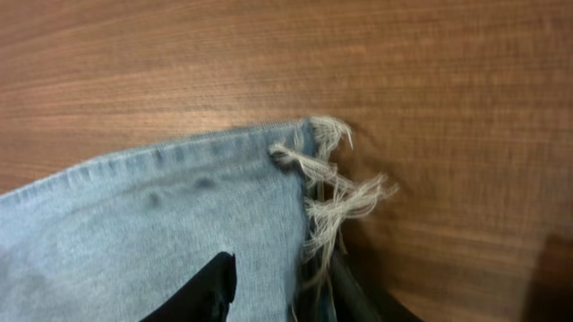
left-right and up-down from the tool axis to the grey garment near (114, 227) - 10 cm left, 4 cm down.
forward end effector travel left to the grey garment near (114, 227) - 7 cm.
